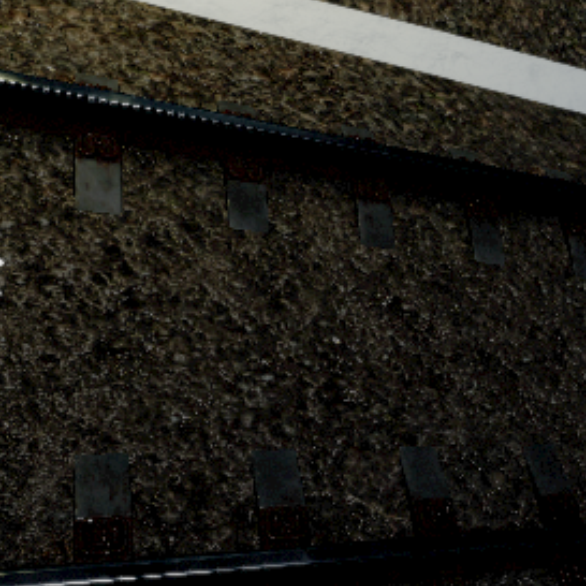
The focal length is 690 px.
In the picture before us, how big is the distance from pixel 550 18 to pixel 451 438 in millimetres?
4042

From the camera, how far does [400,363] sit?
320 cm

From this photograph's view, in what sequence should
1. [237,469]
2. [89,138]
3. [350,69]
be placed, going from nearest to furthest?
[237,469] → [89,138] → [350,69]

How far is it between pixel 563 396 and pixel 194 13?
3.03 meters

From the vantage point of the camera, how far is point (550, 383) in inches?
132

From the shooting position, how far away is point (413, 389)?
3133mm

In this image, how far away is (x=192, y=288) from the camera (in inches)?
125

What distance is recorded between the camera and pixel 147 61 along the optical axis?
398 centimetres

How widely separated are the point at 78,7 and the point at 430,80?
205cm

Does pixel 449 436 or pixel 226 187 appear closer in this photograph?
pixel 449 436

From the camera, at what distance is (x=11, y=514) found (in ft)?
8.01

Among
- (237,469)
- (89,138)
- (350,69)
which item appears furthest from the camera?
(350,69)

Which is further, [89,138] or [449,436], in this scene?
[89,138]

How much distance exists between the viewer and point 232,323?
3.12m

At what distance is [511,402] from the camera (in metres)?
3.23

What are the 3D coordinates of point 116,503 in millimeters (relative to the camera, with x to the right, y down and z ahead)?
(-605, 751, 2495)

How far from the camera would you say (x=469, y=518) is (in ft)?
9.12

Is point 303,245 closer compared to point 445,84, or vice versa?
point 303,245

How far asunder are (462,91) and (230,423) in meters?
3.04

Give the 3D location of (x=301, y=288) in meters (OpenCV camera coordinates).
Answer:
(0.06, 0.00, 3.32)

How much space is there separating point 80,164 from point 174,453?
1.39 m

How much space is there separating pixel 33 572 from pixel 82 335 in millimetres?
1018

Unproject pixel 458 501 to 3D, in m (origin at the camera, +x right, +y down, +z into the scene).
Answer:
(0.71, 0.90, 2.82)
